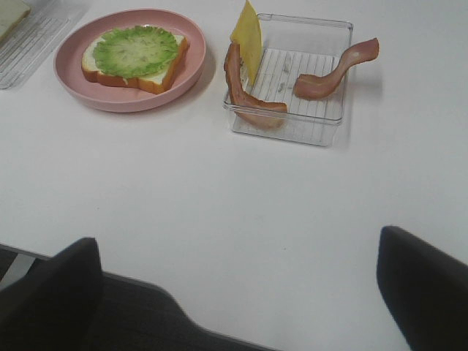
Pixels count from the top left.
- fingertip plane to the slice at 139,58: 395 mm
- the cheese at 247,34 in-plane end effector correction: 25 mm to the right, 57 mm up
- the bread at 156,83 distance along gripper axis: 366 mm
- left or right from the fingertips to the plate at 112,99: Left
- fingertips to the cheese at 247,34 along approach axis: 377 mm
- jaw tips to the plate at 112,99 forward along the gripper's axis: 373 mm
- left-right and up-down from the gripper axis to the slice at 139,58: 115 mm to the left, 28 mm up
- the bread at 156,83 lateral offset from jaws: 89 mm to the left
